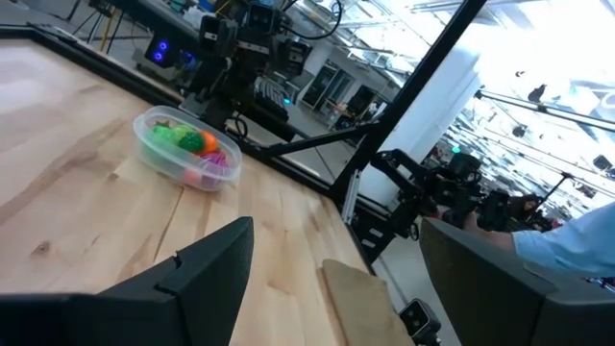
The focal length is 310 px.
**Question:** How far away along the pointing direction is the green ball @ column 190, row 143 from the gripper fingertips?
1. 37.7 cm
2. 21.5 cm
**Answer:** 1. 37.7 cm

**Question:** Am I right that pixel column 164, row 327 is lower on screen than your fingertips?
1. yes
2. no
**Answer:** 1. yes

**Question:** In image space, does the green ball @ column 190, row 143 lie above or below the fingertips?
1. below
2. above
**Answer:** 2. above

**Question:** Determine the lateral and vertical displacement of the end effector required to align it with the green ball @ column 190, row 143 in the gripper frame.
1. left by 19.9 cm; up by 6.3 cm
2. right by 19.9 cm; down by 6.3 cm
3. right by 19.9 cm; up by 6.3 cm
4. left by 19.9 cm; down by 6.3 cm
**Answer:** 4. left by 19.9 cm; down by 6.3 cm

